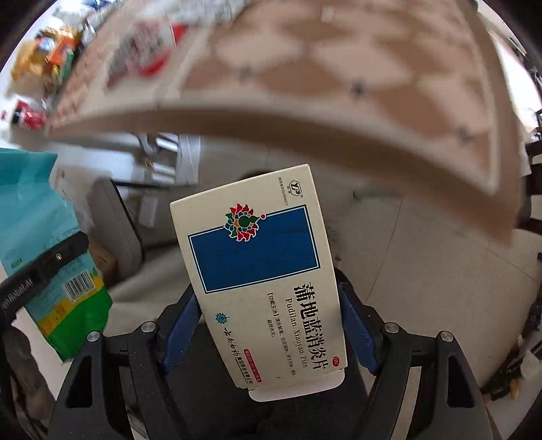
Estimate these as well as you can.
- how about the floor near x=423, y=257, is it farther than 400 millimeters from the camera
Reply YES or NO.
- YES
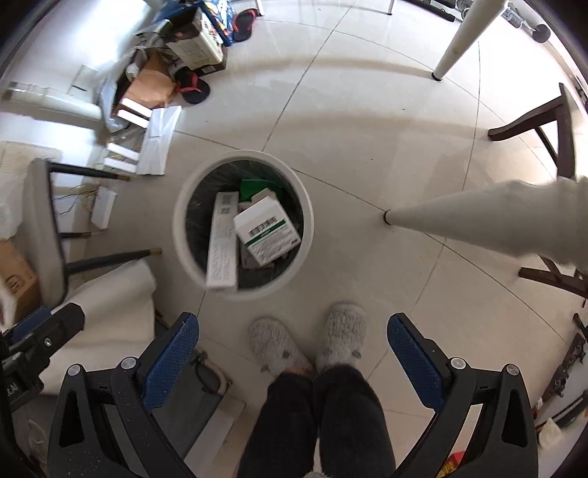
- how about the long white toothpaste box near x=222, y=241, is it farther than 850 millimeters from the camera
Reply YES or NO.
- NO
